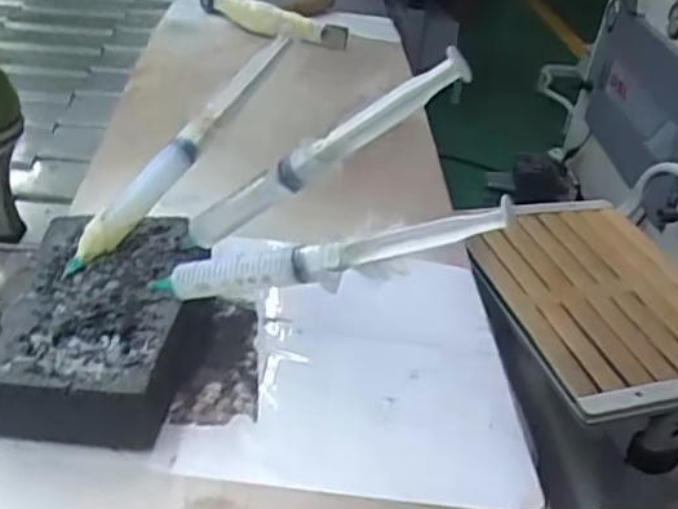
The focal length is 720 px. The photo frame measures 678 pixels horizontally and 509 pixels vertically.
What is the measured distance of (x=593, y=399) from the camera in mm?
734

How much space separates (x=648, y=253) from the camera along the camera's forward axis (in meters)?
0.982

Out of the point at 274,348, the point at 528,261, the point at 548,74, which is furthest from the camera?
the point at 548,74

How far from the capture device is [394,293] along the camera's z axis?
0.383 m

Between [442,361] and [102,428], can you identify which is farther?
[442,361]

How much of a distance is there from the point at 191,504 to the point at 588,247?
783 mm

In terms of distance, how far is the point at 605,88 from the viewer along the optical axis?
5.895 ft

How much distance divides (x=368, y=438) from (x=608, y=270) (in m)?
0.680

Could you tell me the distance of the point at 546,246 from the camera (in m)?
0.949

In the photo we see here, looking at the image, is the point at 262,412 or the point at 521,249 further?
the point at 521,249

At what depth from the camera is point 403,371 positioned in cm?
36.0

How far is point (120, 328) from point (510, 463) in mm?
182

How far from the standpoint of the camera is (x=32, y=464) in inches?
11.57

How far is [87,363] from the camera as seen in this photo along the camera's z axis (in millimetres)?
305

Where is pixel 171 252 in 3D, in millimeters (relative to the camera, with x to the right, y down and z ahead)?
(-84, -1, 362)

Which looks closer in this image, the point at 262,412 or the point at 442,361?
the point at 262,412

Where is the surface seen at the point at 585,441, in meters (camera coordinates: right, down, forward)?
(0.318, 0.241, 0.934)

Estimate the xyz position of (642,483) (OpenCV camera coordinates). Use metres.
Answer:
(0.393, 0.297, 0.937)

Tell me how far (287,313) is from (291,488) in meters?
0.104

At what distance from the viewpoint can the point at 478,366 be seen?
36.9cm

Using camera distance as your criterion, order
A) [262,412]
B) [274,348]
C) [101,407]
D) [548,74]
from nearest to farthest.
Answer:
[101,407] → [262,412] → [274,348] → [548,74]

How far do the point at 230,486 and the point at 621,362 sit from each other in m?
0.638

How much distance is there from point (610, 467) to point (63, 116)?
0.774 m
